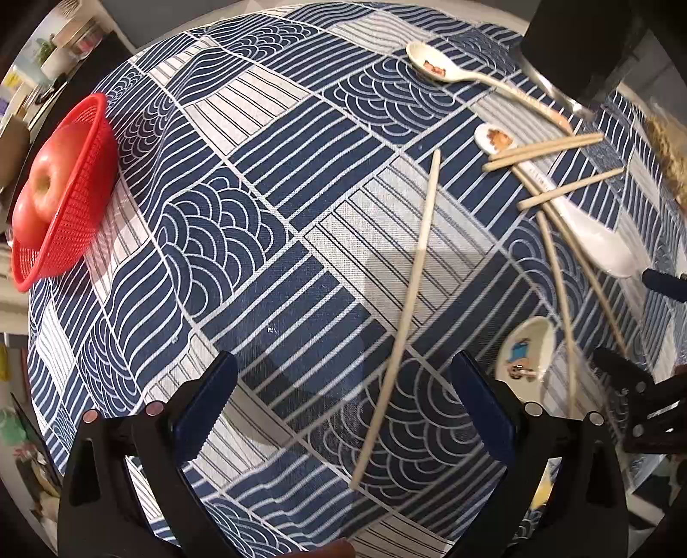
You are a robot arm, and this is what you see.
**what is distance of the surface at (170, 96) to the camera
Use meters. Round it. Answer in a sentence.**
Relative to the camera, the surface at (170, 96) sits at a depth of 0.15 meters.

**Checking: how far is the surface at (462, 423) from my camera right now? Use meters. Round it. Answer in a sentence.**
In camera coordinates, the surface at (462, 423) has a depth of 0.11 meters.

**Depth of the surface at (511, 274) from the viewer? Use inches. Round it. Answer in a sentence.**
The estimated depth of the surface at (511, 274) from the camera is 5 inches.

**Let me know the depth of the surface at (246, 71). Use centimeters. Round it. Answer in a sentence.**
From the lens, the surface at (246, 71) is about 15 centimeters away.

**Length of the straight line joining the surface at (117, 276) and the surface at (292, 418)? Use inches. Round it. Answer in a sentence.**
distance from the surface at (117, 276) to the surface at (292, 418) is roughly 6 inches

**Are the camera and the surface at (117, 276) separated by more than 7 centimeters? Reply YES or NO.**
YES.

